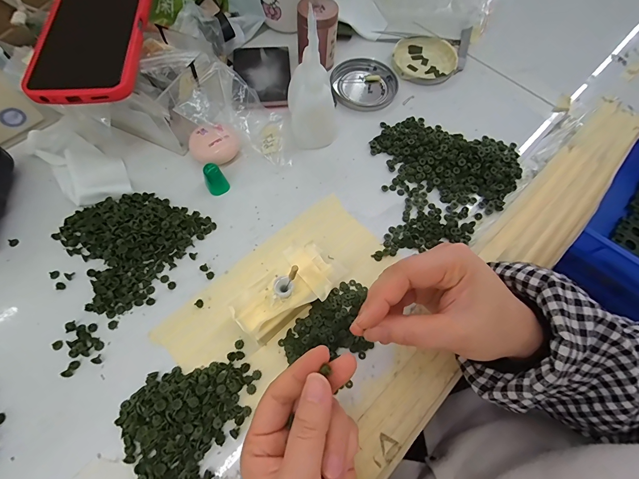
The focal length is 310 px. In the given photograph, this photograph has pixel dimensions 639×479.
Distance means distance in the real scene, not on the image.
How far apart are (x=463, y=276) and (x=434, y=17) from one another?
40.4 centimetres

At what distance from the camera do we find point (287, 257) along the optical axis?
0.251 m

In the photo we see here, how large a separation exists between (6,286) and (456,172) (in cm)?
42.6

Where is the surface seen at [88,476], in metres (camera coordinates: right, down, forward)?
(-0.159, 0.163, 0.216)

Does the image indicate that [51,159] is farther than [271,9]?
No

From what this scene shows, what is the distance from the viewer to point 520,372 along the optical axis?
8.70 inches

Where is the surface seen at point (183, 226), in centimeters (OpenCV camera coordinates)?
(-12.4, -1.2, 28.6)

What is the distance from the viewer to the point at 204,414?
0.742 feet

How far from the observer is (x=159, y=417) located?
223 mm

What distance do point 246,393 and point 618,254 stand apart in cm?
81.9

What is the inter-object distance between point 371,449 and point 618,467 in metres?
0.158

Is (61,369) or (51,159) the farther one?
(51,159)

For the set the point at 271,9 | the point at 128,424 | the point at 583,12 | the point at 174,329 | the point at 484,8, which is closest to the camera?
the point at 128,424

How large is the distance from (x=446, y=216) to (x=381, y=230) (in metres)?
0.068

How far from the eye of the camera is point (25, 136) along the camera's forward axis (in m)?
0.321

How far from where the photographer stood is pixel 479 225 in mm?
307

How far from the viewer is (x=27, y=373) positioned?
0.237 metres

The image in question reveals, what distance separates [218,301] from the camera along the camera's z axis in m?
0.268

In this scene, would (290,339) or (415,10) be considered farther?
(415,10)

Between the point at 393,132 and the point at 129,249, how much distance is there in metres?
0.289

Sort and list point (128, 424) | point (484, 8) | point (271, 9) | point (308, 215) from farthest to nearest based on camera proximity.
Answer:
point (484, 8)
point (271, 9)
point (308, 215)
point (128, 424)

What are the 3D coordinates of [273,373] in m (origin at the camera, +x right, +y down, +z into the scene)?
(-0.036, 0.105, 0.245)

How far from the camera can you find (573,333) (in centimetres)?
20.3
